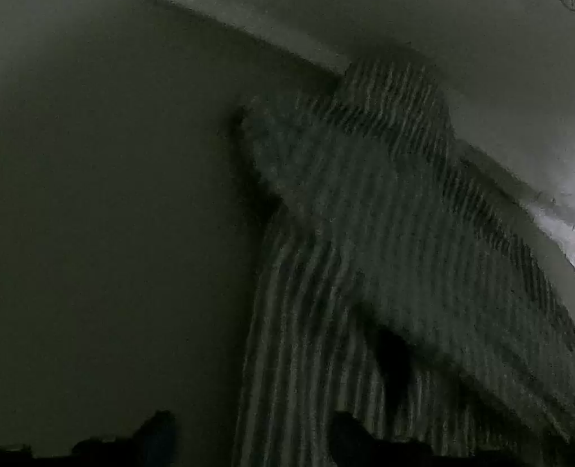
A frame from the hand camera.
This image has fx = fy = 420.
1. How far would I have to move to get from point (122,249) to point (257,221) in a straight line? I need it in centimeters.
That's roughly 8.8 cm.
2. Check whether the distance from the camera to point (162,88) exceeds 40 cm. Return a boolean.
false
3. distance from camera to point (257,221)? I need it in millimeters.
About 264 mm.
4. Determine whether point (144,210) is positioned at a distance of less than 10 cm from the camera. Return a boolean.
false
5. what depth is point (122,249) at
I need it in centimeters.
Depth: 20.9 cm.
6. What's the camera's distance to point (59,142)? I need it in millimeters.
Close to 226 mm.
